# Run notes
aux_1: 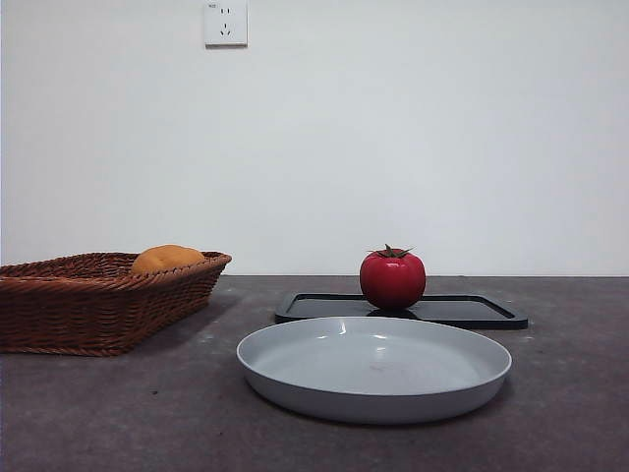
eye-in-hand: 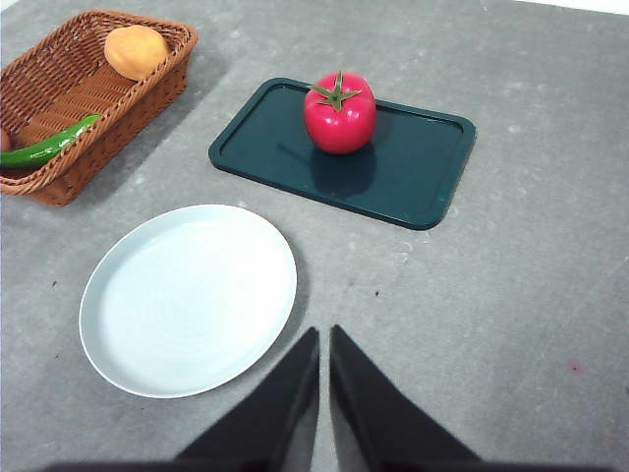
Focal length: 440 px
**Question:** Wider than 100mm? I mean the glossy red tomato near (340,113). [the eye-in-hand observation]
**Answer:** no

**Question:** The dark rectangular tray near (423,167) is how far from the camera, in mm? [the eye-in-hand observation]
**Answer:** approx. 464mm

